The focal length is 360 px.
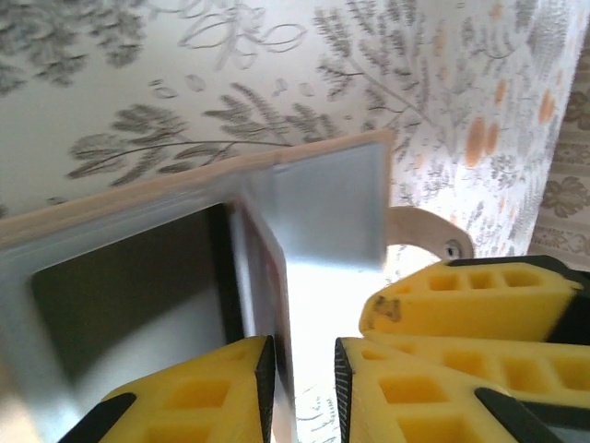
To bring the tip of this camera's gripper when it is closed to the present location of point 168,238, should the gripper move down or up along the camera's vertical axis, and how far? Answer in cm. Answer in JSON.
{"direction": "up", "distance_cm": 3.0}

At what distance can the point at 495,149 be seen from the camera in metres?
0.323

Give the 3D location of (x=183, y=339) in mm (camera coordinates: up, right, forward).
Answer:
(-36, -35, 111)

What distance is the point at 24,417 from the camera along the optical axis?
0.288ft

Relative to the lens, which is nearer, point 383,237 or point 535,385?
point 535,385

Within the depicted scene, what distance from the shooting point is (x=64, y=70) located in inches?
3.20

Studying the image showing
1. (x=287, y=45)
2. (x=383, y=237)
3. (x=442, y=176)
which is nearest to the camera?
(x=287, y=45)

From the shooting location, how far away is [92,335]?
91mm

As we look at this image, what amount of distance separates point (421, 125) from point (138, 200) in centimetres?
17.1

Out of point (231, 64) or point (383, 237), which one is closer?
point (231, 64)

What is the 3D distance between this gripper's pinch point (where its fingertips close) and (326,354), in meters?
0.108

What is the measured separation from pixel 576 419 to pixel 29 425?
123 millimetres

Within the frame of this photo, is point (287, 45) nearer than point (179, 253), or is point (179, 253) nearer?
point (179, 253)

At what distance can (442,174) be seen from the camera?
25.0cm

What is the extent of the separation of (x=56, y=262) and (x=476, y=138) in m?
0.290

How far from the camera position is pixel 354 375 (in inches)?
2.69

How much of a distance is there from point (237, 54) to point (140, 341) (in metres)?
0.091

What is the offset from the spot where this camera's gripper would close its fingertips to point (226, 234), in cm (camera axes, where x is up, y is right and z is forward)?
(3.0, -2.4, 1.9)

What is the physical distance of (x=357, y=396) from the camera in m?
0.062

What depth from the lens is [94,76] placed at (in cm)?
8.6

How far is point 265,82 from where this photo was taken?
0.123 meters

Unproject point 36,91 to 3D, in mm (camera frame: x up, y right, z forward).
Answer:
(29, -58, 79)

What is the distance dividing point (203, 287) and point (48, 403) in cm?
4.7

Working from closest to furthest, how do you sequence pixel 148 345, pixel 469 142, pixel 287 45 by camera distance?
pixel 148 345 < pixel 287 45 < pixel 469 142

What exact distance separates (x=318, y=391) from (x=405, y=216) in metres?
0.107

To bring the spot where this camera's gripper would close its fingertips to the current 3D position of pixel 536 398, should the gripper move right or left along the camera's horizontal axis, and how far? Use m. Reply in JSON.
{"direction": "right", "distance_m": 0.048}

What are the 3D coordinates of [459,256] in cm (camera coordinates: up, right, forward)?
(-1.5, 7.1, 15.7)
